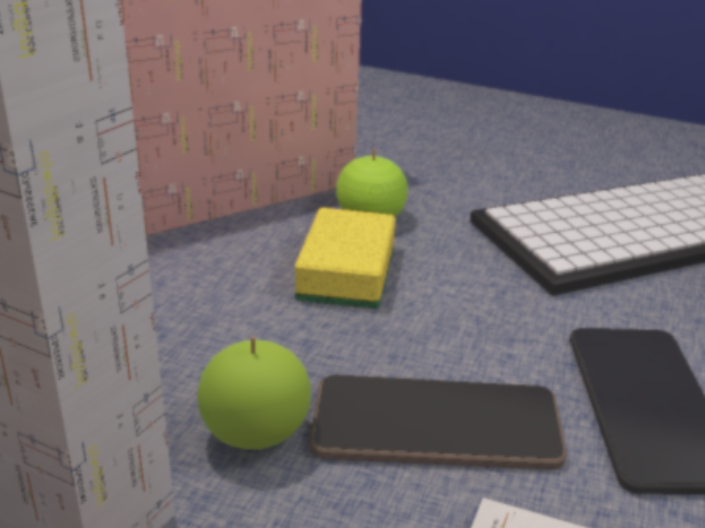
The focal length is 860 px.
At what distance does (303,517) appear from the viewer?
451 mm

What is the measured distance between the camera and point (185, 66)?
26.16 inches

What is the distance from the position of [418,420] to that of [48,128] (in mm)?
279

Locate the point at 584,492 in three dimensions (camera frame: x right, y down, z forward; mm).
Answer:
(129, 128, 467)

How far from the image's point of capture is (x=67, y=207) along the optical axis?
1.078 ft

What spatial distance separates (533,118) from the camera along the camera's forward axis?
985 mm

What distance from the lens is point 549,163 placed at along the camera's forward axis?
0.874 m

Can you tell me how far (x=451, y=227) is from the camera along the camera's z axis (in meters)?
0.740

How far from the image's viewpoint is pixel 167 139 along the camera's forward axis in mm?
682

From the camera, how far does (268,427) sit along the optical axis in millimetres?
468

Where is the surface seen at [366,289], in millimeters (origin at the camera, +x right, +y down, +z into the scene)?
(11, 18, 617)

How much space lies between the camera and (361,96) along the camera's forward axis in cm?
102.0

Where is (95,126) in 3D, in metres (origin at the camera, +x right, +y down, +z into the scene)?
(-0.093, -0.050, 0.329)
